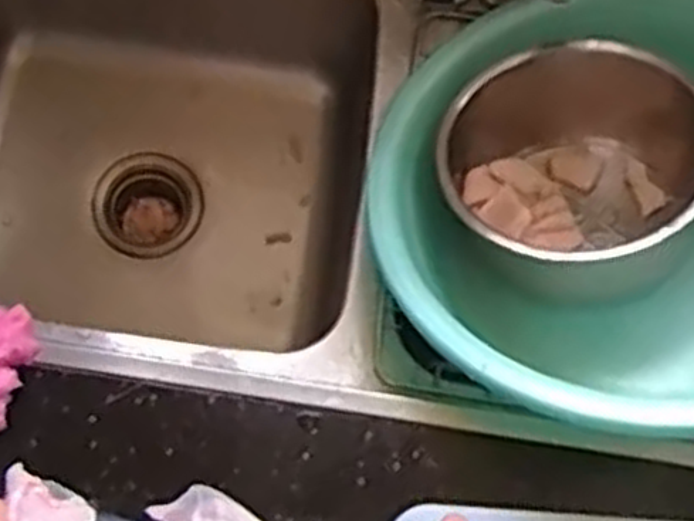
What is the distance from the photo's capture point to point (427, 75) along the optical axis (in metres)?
0.818

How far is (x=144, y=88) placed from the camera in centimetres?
105.6

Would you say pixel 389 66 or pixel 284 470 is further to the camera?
pixel 389 66

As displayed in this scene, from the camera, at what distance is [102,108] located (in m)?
1.041

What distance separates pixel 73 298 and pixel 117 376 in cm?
31.0

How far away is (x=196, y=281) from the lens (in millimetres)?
1004

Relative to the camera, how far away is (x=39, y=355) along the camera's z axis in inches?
27.06

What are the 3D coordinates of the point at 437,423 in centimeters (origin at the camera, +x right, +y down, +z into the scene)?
(6.1, 11.2, 73.7)

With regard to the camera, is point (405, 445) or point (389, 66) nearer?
point (405, 445)

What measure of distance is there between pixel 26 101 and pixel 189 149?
17.6cm

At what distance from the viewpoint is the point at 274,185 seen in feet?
3.372

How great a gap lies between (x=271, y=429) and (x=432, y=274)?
186 mm

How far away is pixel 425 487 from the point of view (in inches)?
27.94

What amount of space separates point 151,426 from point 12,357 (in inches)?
4.25

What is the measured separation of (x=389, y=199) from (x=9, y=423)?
12.63 inches

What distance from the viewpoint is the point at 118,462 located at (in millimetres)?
696

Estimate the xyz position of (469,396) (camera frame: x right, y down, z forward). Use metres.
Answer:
(0.085, 0.097, 0.767)

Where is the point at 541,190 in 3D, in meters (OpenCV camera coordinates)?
(0.154, -0.057, 0.854)

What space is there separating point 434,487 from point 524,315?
6.95 inches

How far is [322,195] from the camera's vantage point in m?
1.008
